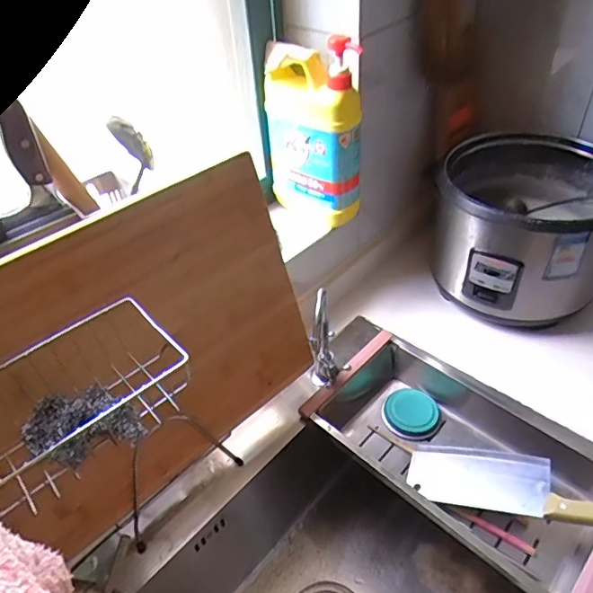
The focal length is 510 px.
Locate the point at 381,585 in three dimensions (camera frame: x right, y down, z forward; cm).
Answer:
(12.2, 41.4, 73.6)

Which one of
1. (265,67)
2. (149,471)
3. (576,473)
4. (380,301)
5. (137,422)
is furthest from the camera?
(380,301)

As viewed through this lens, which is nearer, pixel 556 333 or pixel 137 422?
pixel 137 422

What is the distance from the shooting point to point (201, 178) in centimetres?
53.1

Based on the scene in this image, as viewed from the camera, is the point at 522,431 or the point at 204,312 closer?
the point at 204,312

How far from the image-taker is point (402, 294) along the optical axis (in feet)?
2.931

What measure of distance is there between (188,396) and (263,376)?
0.100 meters

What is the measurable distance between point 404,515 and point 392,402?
17.4cm

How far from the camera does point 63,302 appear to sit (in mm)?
480

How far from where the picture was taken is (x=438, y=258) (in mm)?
837

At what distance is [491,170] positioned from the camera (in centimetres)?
89.9

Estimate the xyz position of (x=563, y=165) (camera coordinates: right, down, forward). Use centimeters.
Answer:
(43.3, -21.2, 83.2)

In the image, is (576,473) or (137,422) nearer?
(137,422)

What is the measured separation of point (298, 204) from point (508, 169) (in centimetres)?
37.9

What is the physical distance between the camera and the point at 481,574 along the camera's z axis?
706mm

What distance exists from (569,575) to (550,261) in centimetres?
38.5

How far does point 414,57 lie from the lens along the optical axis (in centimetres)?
76.8

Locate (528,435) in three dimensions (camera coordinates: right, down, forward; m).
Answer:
(0.311, 0.186, 0.687)

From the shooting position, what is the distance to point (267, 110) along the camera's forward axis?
29.38 inches

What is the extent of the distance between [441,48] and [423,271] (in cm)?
33.9

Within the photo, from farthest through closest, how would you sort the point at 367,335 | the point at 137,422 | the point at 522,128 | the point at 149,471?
the point at 522,128 → the point at 367,335 → the point at 149,471 → the point at 137,422

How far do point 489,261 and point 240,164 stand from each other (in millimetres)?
384

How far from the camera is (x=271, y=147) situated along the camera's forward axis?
78.2 cm
